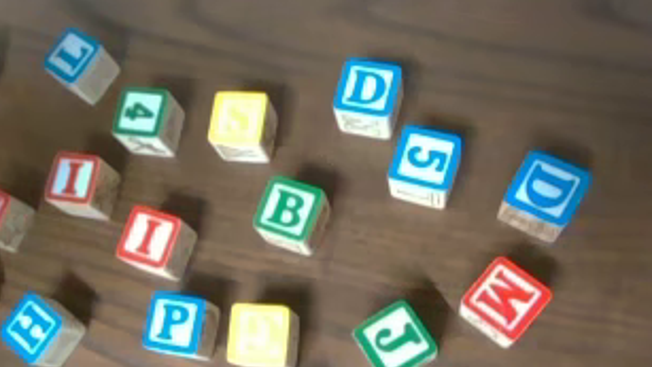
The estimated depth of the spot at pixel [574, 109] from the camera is 0.39 meters.
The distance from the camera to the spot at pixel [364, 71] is 0.38 meters.
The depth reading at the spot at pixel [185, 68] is 0.43 meters.
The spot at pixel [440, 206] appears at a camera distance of 0.37 meters.
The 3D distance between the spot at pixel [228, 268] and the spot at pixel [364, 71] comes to 0.13 meters.
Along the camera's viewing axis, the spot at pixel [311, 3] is 0.43 meters out.
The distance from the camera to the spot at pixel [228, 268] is 0.38 meters.
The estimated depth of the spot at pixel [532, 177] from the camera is 0.35 meters.
